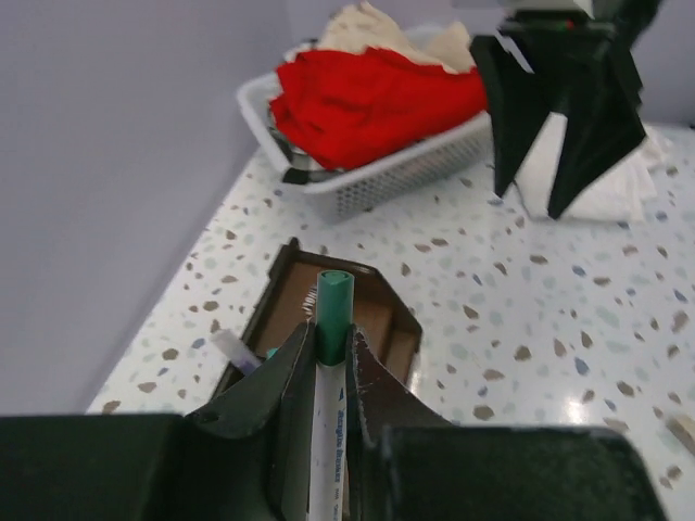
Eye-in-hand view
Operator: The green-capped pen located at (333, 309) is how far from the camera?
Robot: 5.4 inches
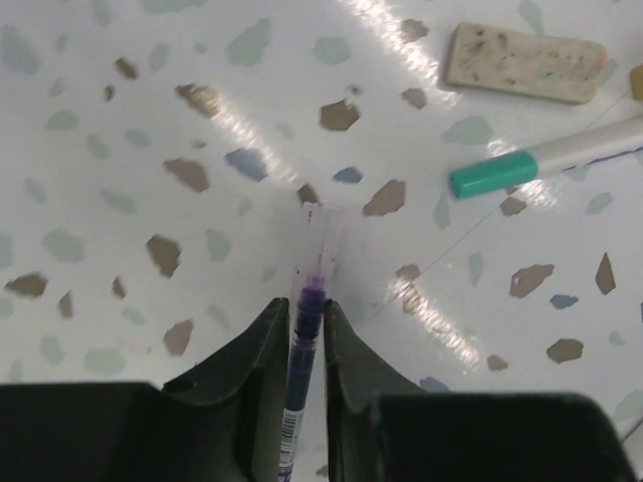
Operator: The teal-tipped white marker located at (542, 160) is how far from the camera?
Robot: 5.9 inches
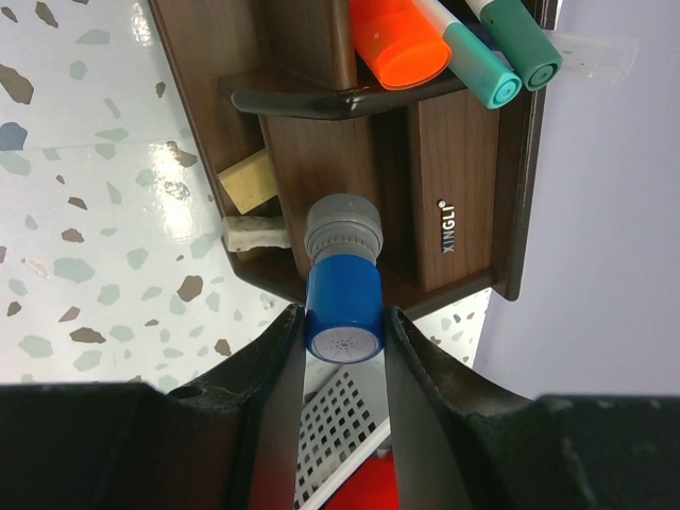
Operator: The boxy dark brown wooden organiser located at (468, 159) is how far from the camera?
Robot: 6.9 inches
